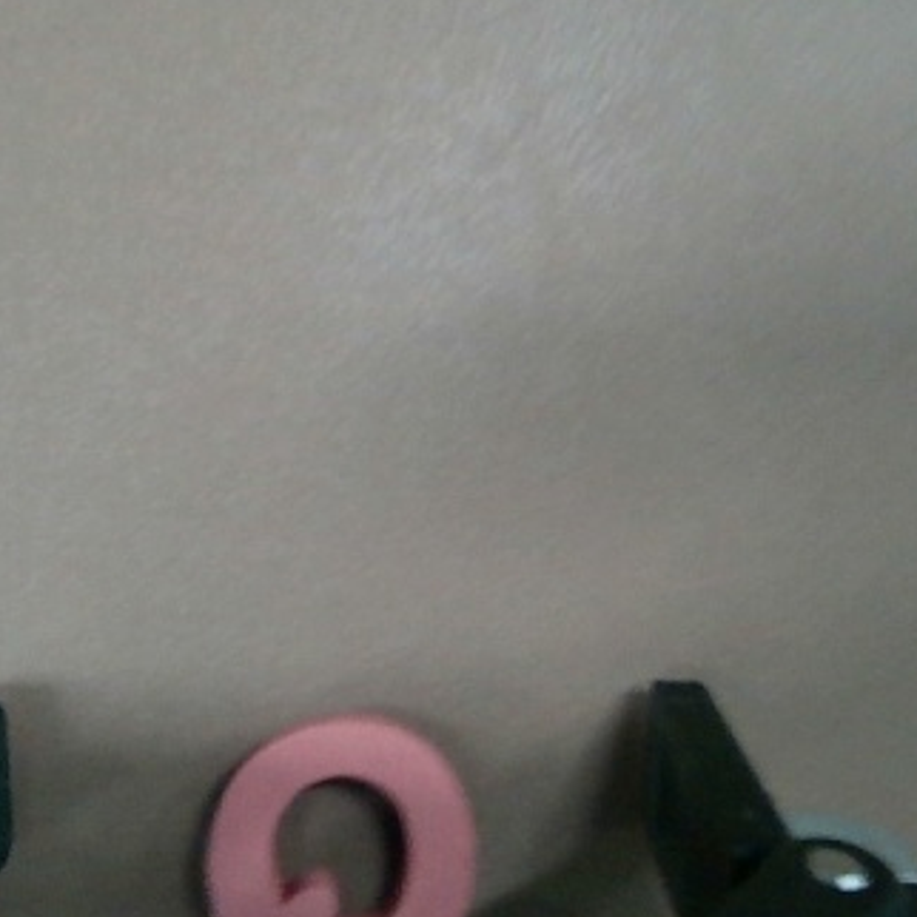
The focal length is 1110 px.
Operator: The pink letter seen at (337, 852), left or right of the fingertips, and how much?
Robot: Right by 3 mm
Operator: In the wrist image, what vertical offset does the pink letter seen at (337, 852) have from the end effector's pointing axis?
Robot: Down by 4 mm
